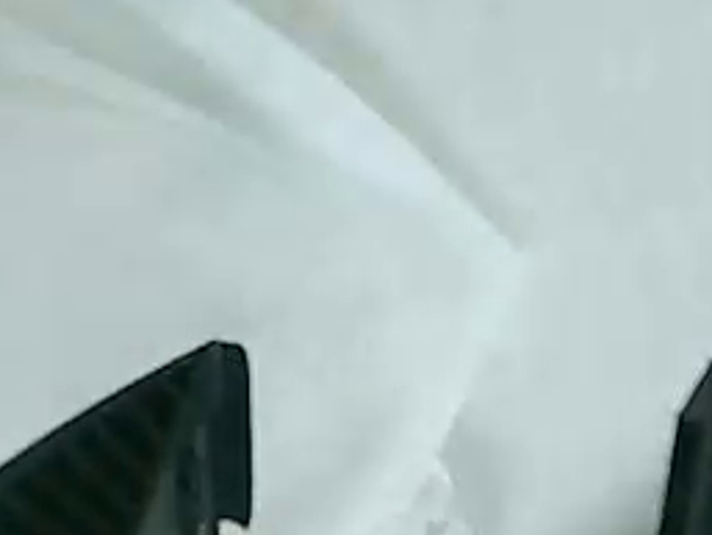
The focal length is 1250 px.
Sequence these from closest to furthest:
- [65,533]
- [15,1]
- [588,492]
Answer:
[65,533], [15,1], [588,492]

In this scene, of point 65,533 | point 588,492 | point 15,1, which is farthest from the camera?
point 588,492

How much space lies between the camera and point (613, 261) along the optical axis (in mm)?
198

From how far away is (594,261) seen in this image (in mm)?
197

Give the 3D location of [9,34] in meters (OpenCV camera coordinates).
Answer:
(-0.047, -0.032, 0.168)

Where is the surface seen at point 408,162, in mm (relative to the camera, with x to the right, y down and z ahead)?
(8, -16, 188)

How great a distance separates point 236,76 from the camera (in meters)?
0.179

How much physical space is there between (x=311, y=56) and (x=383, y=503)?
0.240ft

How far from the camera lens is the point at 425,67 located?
18.3 centimetres

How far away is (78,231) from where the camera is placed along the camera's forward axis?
7.17 inches

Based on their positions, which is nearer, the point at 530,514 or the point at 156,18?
the point at 156,18

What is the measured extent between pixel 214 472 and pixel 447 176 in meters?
0.079

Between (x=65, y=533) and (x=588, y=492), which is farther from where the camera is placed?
(x=588, y=492)

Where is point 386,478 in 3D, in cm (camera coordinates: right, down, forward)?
(0.5, 3.4, 20.3)

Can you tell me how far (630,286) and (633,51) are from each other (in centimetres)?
3.8

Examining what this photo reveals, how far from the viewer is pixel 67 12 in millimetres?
169

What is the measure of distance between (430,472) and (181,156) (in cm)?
6.6

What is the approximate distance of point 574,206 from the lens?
19.4 centimetres

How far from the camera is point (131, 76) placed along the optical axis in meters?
0.175

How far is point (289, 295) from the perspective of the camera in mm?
192

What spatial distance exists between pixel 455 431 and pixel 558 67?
0.061m

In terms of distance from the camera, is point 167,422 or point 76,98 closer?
point 167,422

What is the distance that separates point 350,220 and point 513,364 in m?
0.037
